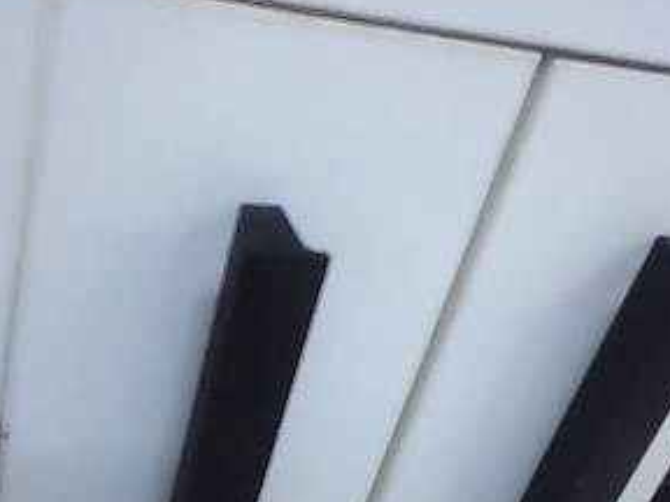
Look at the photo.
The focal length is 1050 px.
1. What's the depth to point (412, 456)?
roughly 0.192 metres
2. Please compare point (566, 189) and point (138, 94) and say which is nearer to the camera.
point (138, 94)
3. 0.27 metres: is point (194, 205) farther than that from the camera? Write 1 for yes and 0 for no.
0
